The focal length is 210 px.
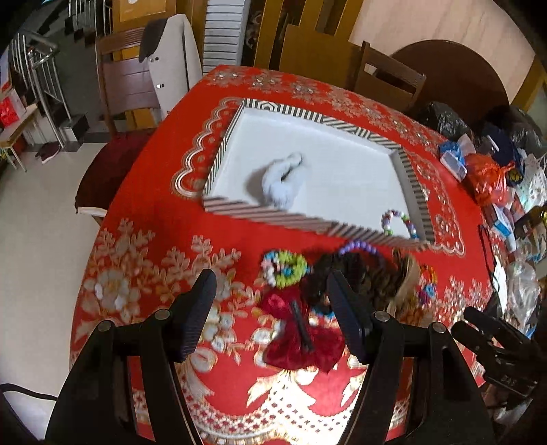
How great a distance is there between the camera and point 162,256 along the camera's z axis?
20.6 cm

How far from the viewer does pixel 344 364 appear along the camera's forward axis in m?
0.181

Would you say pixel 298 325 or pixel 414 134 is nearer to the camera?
pixel 298 325

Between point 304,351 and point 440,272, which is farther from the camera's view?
point 440,272

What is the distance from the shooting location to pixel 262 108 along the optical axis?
0.336 metres

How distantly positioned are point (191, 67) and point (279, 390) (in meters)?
0.930

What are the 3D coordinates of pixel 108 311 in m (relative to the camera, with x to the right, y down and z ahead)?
(-0.174, 0.093, 0.162)

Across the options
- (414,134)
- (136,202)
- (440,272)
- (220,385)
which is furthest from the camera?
(414,134)

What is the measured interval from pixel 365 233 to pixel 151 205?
0.265 metres

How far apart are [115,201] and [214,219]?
14.5 cm

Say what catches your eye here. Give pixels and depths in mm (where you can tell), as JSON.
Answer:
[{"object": "desk", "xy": [144, 260], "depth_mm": 198}, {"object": "striped tray", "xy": [263, 214], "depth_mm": 228}, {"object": "red velvet bow clip", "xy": [301, 337], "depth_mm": 177}, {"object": "dark scrunchie", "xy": [320, 277], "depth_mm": 201}, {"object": "pastel bead bracelet", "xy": [398, 223]}, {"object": "white fluffy scrunchie", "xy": [282, 180], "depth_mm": 230}]

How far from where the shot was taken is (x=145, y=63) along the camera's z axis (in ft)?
1.713

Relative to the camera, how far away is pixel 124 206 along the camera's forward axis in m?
0.224

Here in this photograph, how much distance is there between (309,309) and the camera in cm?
19.4

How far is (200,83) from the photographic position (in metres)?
0.408

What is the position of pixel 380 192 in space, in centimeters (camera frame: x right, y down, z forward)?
(18.0, -5.1, 31.3)

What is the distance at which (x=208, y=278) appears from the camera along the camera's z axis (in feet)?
0.332

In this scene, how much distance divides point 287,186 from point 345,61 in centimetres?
93.4
